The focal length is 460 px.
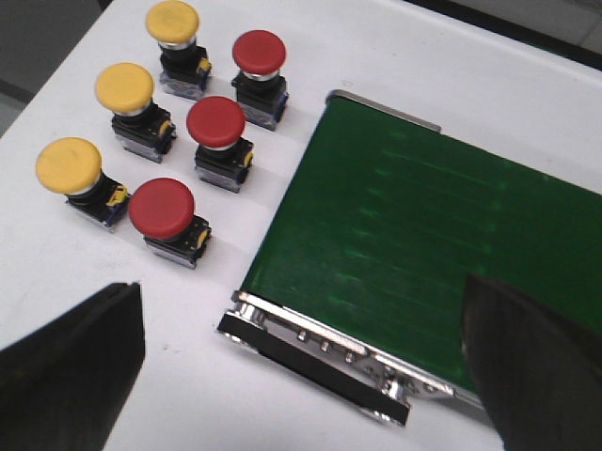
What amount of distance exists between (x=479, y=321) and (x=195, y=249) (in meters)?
0.235

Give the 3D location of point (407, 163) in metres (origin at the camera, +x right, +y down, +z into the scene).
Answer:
(0.069, -0.027, 0.303)

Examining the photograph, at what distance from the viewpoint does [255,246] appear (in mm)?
346

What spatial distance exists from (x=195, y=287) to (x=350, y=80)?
22.4cm

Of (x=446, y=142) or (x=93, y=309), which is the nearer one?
(x=93, y=309)

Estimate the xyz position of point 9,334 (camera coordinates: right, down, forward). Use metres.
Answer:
(-0.197, 0.088, 0.313)

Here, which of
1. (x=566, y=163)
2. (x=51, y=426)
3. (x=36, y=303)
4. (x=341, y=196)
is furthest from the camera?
(x=566, y=163)

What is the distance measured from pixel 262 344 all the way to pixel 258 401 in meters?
0.075

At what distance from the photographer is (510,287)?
0.093 meters

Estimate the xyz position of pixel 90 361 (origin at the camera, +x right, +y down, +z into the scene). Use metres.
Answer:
(-0.035, 0.026, 0.077)

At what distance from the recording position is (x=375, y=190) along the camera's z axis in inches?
11.59

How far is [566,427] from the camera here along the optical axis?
7.0 centimetres

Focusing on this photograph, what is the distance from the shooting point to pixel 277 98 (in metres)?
0.358

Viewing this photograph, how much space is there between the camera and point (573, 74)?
1.411 feet

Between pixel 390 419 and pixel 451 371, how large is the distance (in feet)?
0.150

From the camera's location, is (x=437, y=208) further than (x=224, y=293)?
No

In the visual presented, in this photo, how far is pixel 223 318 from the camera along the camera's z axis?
0.260 metres

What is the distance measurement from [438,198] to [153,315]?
20.9 centimetres

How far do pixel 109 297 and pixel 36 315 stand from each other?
278mm

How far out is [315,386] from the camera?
12.21 inches

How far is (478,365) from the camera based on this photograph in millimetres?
97

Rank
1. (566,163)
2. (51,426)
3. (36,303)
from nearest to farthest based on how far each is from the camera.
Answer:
(51,426) < (36,303) < (566,163)

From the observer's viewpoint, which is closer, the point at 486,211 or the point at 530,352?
the point at 530,352
